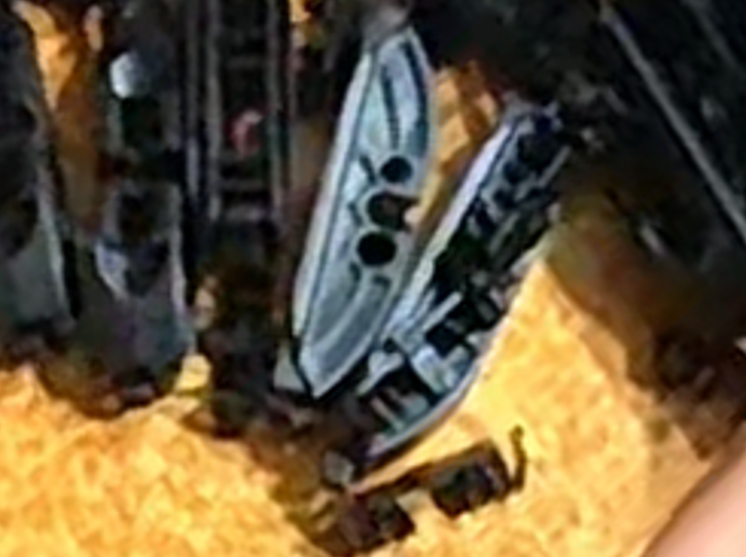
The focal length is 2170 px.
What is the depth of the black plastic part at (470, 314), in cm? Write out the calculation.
Edges: (552, 105), (362, 477)
Physical size ≈ 7.4 cm
Size in pixels = √((552 − 362)² + (477 − 105)²) = 418 px
Distance from the camera = focal length × physical size ÷ size in pixels = 2170 × 7.4 ÷ 418 = 38.4 cm
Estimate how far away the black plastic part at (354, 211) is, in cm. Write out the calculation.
Edges: (410, 22), (316, 399)
Physical size ≈ 7.0 cm
Size in pixels = √((410 − 316)² + (399 − 22)²) = 389 px
Distance from the camera = focal length × physical size ÷ size in pixels = 2170 × 7.0 ÷ 389 = 39.0 cm
